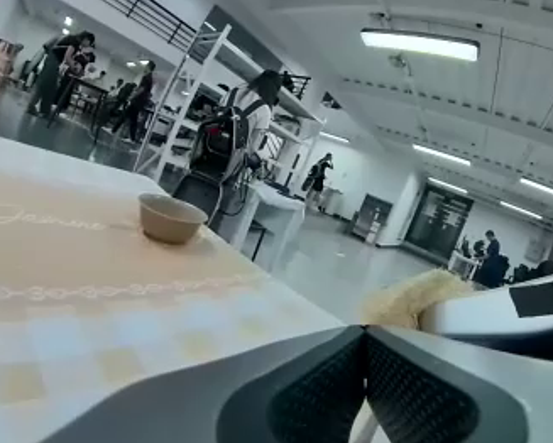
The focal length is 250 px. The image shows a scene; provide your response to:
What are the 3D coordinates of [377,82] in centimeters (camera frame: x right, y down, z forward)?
(144.6, -218.4, 337.6)

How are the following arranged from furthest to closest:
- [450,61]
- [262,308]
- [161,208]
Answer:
[450,61]
[161,208]
[262,308]

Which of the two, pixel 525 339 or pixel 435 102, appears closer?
pixel 525 339

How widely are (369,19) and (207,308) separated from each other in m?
3.062

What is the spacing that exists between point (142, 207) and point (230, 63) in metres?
2.791

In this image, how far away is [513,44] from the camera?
4.185 ft

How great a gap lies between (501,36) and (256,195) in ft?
8.160

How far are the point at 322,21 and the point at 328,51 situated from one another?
69.8 cm

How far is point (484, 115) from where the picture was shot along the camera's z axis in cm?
247.5

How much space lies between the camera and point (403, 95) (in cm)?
324.5

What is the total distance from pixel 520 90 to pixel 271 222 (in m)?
3.044

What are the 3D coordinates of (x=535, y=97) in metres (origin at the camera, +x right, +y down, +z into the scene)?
(2.696, -1.389, 1.616)

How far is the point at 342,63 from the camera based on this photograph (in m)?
3.367

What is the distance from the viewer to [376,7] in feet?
5.696

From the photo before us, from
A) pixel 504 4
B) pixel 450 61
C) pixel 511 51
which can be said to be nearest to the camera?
pixel 504 4

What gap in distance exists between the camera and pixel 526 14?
34.63 inches

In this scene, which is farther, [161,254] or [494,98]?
[494,98]

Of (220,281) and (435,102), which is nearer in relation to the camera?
(220,281)

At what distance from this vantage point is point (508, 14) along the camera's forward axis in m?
0.976

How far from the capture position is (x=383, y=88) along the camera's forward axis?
3453 millimetres

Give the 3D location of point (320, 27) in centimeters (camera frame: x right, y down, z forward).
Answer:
(39.7, -245.7, 273.6)

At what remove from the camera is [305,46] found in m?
3.204

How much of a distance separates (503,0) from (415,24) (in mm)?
930
